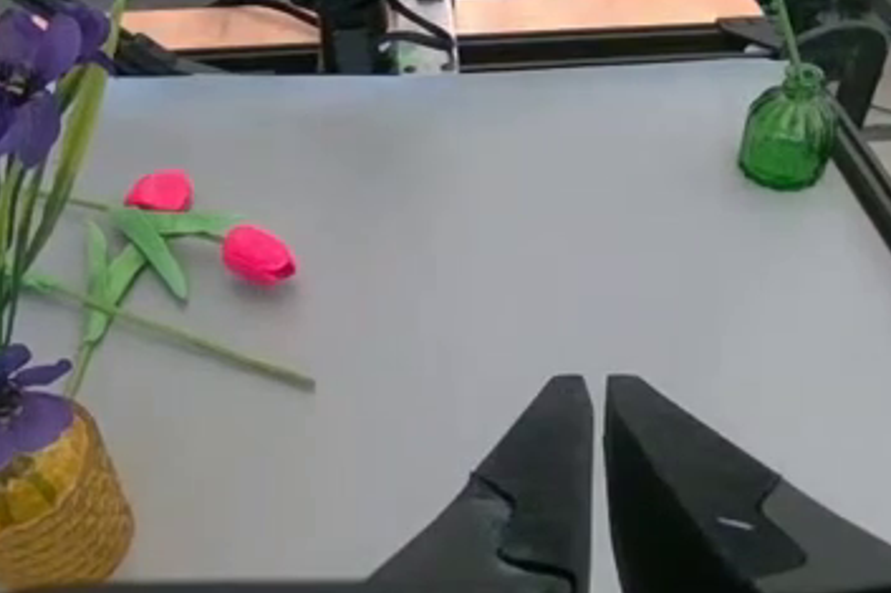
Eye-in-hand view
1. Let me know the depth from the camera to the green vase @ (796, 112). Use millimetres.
571
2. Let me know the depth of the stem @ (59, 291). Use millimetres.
503
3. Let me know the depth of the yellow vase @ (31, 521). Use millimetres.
327
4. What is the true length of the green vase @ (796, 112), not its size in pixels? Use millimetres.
90
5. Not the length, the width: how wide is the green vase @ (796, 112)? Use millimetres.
60
